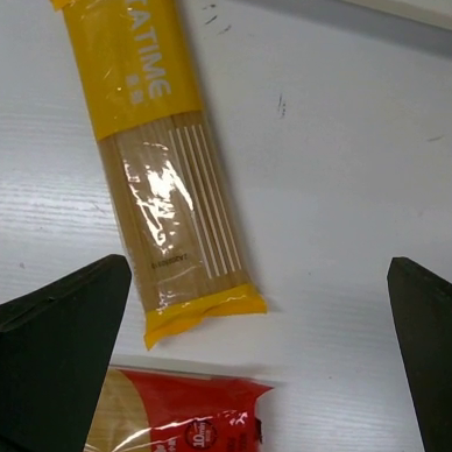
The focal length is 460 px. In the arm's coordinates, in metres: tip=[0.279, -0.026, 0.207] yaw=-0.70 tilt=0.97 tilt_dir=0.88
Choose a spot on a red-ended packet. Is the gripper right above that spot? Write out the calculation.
Red-ended packet: pixel (183, 431)
Spot straight below the gripper: (270, 260)
Offset right in the picture: about -0.057 m
Offset up in the picture: about -0.114 m
Picture right, in the arm's axes = (cos(yaw), sin(yaw)) = (cos(-0.70), sin(-0.70)) = (0.765, -0.644)
Picture up, in the arm's axes = (-sin(yaw), cos(yaw)) = (0.644, 0.765)
Move = offset right * picture right + offset up * picture up = -0.057 * (0.765, -0.644) + (-0.114) * (0.644, 0.765) = (-0.117, -0.051) m
Target = tip + move = (0.279, -0.026) + (-0.117, -0.051) = (0.162, -0.077) m
Length of the move = sqrt((-0.117)^2 + (-0.051)^2) = 0.128 m
Lined up (within 0.02 m)? 0.128 >= 0.02, so no
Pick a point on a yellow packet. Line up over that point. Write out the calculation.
Yellow packet: pixel (169, 196)
Spot straight below the gripper: (270, 260)
Offset right in the picture: about -0.071 m
Offset up in the picture: about 0.044 m
Picture right, in the arm's axes = (cos(yaw), sin(yaw)) = (cos(-0.70), sin(-0.70)) = (0.765, -0.644)
Picture up, in the arm's axes = (-sin(yaw), cos(yaw)) = (0.644, 0.765)
Move = offset right * picture right + offset up * picture up = -0.071 * (0.765, -0.644) + 0.044 * (0.644, 0.765) = (-0.026, 0.079) m
Target = tip + move = (0.279, -0.026) + (-0.026, 0.079) = (0.253, 0.053) m
Length of the move = sqrt((-0.026)^2 + 0.079^2) = 0.083 m
Lined up before moving (within 0.02 m)? 0.083 >= 0.02, so no
